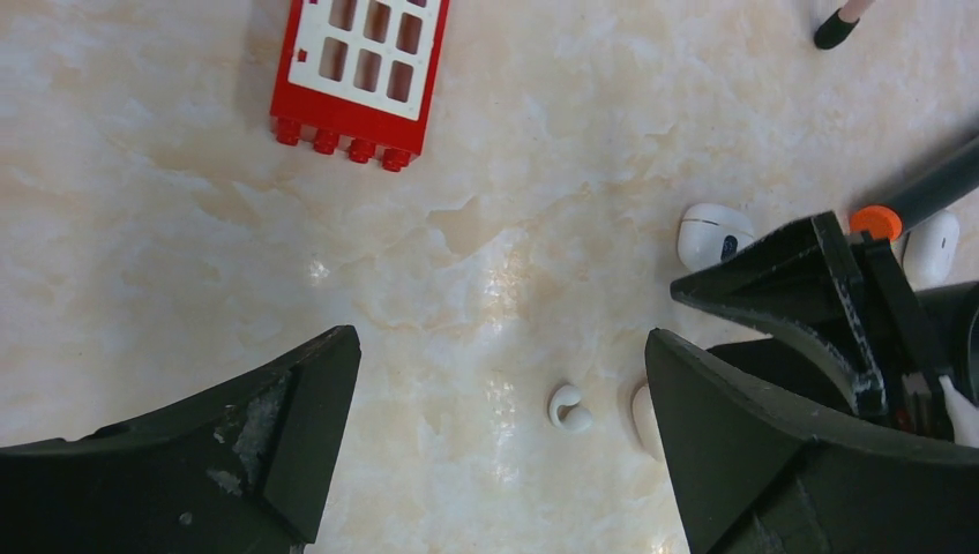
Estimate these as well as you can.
Q1. What is the remaining forward travel for the fingers to reach the curled white bud @ (x=568, y=409) (millimetres)?
A1. Approximately 50 millimetres.

Q2. What is the remaining forward travel for the fingers to reach the red-and-white grid brick @ (x=359, y=75) (millimetres)?
A2. Approximately 120 millimetres.

Q3. Is the robot's tool lined up with the red-and-white grid brick @ (x=359, y=75), allowing 30 millimetres of error? Write 1 for yes and 0 for no.
A3. 0

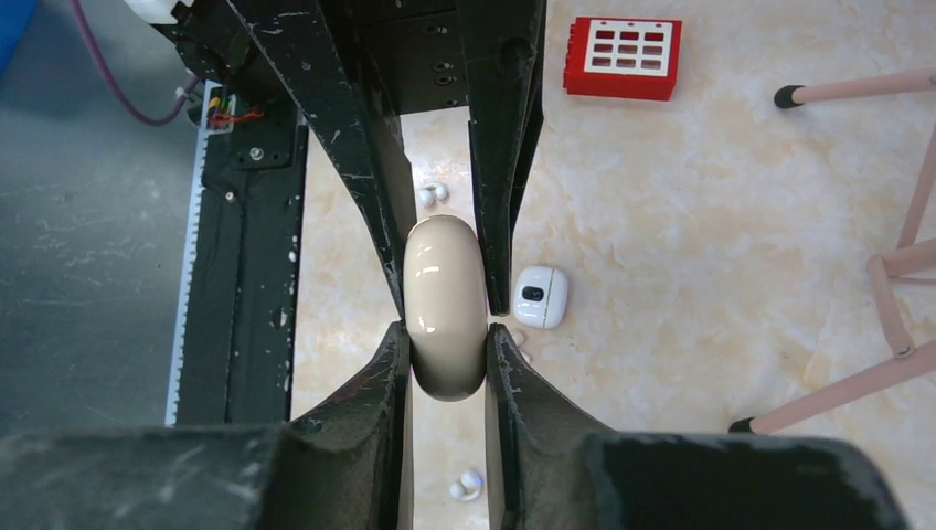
Q4. What is the remaining forward travel for the fingers to reach the red gridded block @ (x=621, y=57) (millimetres)?
A4. Approximately 345 millimetres.

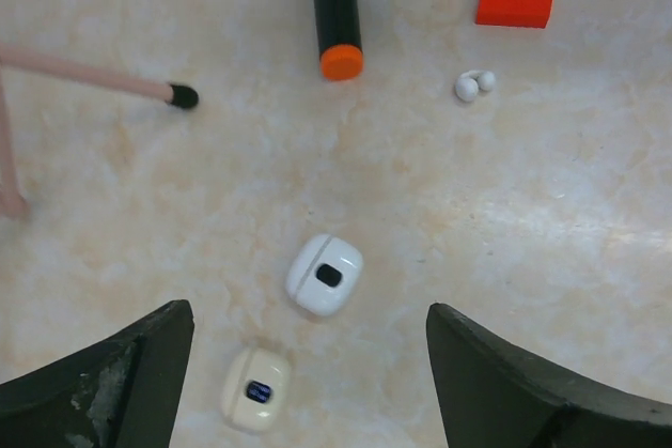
Q5. What is the remaining forward travel for the fingers to reach the cream case @ (x=256, y=390) (millimetres)?
A5. Approximately 47 millimetres.

